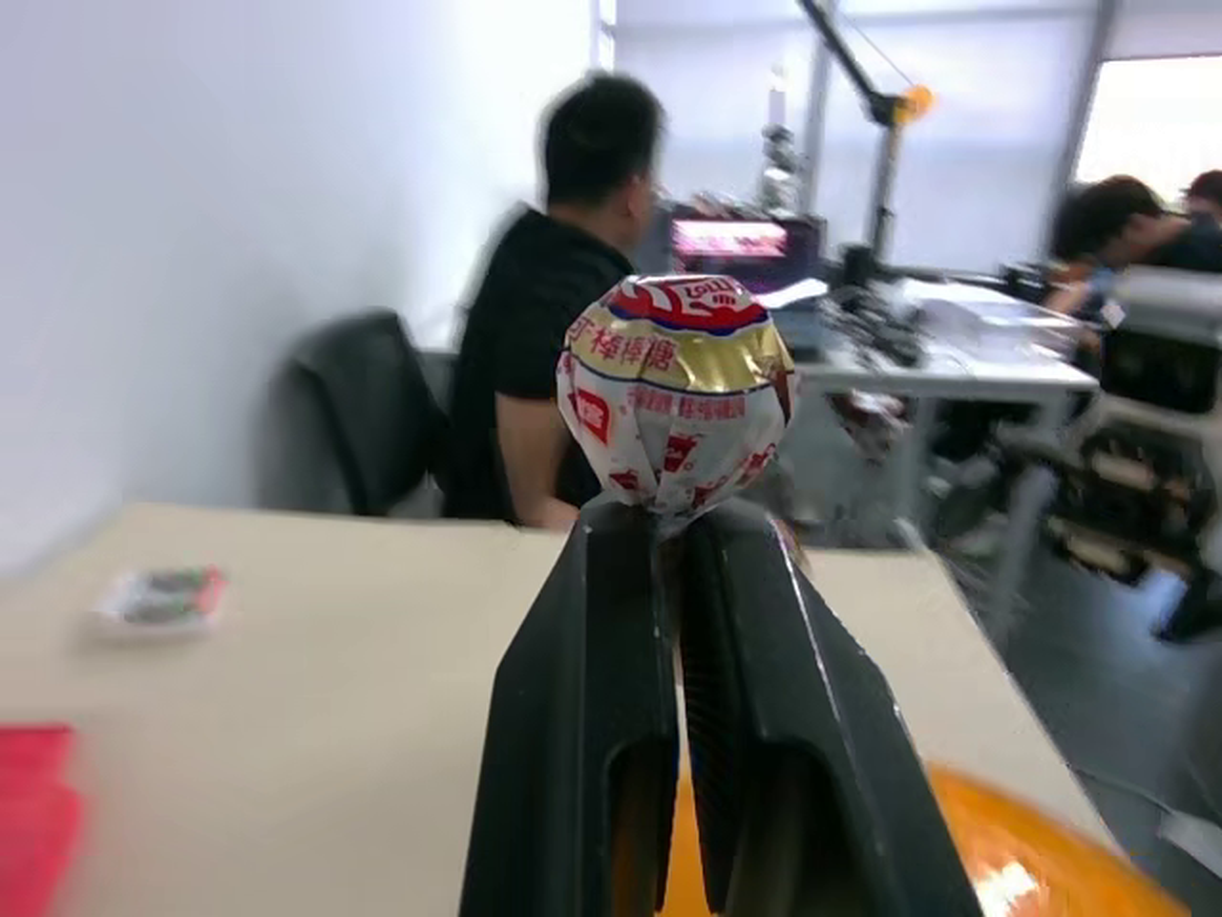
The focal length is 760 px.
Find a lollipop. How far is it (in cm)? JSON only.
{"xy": [673, 394], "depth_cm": 7.8}
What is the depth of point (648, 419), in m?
0.08
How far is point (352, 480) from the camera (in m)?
1.01
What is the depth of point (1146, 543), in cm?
27.5
